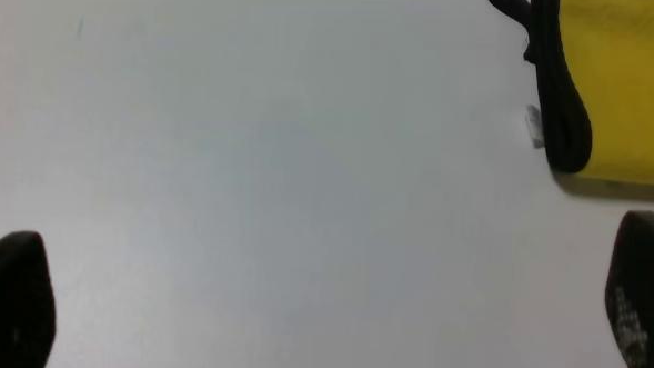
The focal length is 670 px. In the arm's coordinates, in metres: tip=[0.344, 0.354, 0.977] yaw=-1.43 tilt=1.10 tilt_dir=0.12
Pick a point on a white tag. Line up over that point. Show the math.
White tag: pixel (534, 126)
Where the gripper would land: below the image
Gap right in the image ≈ 0.141 m
Gap up in the image ≈ 0.187 m
Image right, in the arm's axes = (cos(yaw), sin(yaw)) = (cos(-1.43), sin(-1.43)) = (0.140, -0.990)
Image up, in the arm's axes = (-sin(yaw), cos(yaw)) = (0.990, 0.140)
Move = gap right × image right + gap up × image up = 0.141 × (0.140, -0.990) + 0.187 × (0.990, 0.140) = (0.205, -0.113) m
Target = tip + move = (0.344, 0.354) + (0.205, -0.113) = (0.549, 0.241) m
Length of the move = √(0.205² + (-0.113)²) = 0.234 m
Lined up before moving (within 0.02 m)? 0.234 ≥ 0.02, so no
